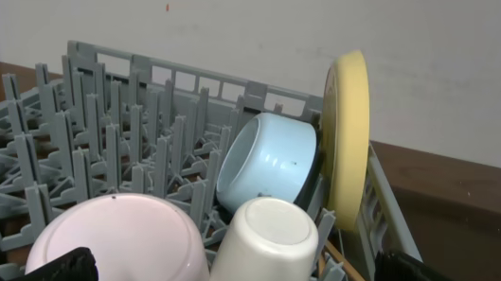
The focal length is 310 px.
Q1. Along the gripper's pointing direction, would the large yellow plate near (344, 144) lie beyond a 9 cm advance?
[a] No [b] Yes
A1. b

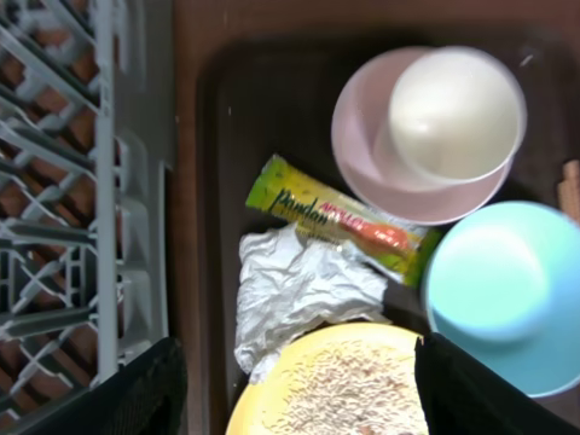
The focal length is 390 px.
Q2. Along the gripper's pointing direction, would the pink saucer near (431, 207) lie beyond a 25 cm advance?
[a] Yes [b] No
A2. b

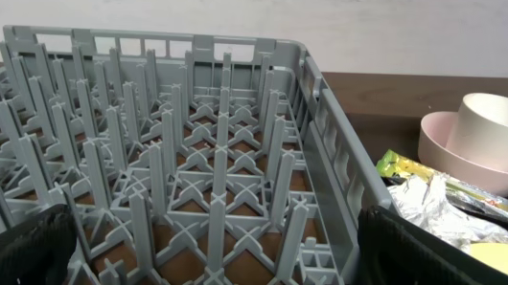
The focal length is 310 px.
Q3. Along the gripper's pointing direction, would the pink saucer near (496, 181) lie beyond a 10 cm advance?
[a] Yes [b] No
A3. a

